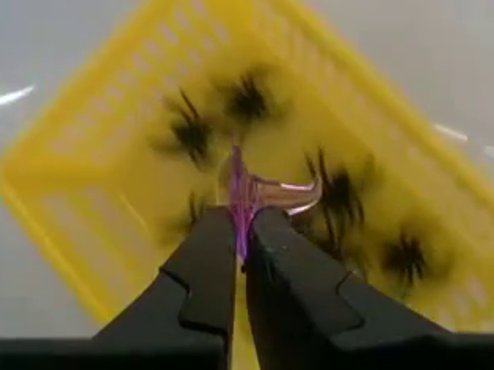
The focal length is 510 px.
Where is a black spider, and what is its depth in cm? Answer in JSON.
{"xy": [192, 130], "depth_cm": 21.0}
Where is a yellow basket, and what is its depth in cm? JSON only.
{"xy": [94, 192], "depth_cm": 20.9}
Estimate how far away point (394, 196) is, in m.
0.189
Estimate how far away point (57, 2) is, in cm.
23.2
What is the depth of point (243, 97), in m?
0.205
